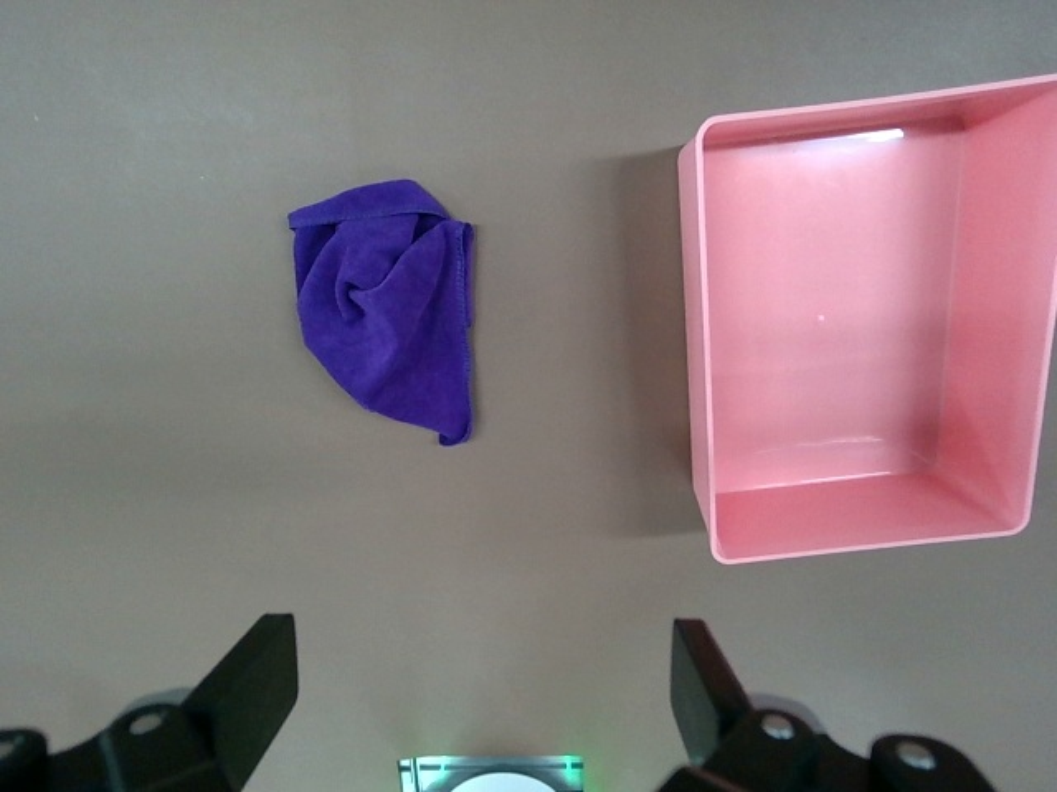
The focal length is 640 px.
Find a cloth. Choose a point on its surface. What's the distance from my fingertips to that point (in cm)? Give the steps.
Where the fingertips would meet: pixel (490, 631), depth ≈ 16.4 cm
Cloth: pixel (380, 251), depth ≈ 48.2 cm
Forward = object depth − fingertip depth = 48.2 − 16.4 = 31.8 cm
Right of the fingertips ≈ -10.4 cm
Down from the fingertips ≈ -17.1 cm
Distance = √(forward² + right² + down²) = √(31.8² + (-10.4)² + (-17.1)²) = 37.6 cm
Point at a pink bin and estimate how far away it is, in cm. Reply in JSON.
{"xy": [871, 240], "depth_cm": 51.4}
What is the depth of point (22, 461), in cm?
57.7
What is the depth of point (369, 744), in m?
0.674
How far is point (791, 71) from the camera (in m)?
0.480
